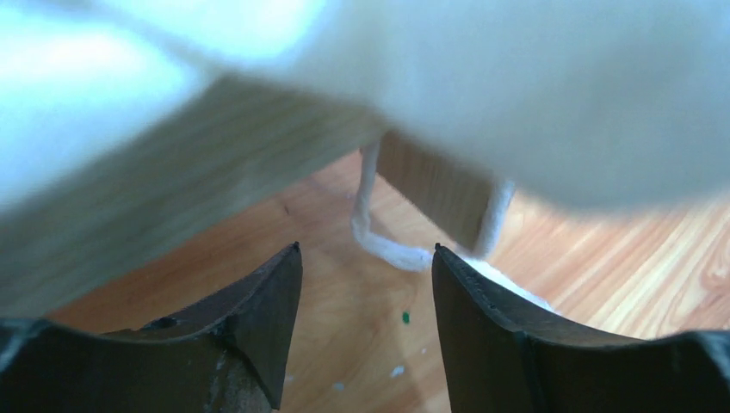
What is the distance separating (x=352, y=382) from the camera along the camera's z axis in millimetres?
158

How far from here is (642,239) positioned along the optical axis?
22.6cm

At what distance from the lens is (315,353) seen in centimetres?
16.4

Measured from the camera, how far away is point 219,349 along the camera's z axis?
62mm

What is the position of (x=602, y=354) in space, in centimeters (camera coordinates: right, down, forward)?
(2.7, 1.7, 4.3)

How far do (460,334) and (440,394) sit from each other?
0.076 m

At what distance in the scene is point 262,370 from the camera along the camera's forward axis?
87 mm

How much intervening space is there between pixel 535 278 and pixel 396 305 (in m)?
0.079

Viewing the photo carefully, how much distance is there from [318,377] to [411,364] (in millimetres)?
41

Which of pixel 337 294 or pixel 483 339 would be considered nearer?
pixel 483 339

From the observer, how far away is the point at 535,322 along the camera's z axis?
0.253ft

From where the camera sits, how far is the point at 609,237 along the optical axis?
0.224 m

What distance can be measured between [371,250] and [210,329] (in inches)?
5.31

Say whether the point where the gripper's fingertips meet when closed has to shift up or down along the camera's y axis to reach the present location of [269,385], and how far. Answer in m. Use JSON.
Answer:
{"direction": "down", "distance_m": 0.027}

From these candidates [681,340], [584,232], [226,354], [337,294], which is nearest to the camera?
[681,340]

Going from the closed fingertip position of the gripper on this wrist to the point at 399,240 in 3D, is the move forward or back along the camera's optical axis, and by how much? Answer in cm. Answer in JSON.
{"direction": "forward", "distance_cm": 5.7}

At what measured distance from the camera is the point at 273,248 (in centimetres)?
19.5

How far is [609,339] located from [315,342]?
0.129m

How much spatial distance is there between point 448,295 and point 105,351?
93 millimetres

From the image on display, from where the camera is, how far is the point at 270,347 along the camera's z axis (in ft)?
0.308

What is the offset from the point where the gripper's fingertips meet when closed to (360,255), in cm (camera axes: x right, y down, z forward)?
(-0.5, 0.6, 4.8)

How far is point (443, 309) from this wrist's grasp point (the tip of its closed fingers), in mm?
41

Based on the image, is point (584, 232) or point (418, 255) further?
point (584, 232)

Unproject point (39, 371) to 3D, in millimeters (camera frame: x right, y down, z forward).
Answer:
(-29, 14, 32)

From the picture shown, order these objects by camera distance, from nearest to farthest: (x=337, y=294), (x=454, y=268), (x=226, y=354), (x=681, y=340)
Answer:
1. (x=681, y=340)
2. (x=226, y=354)
3. (x=454, y=268)
4. (x=337, y=294)

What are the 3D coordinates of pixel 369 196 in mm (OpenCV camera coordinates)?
(-1, -8, 222)
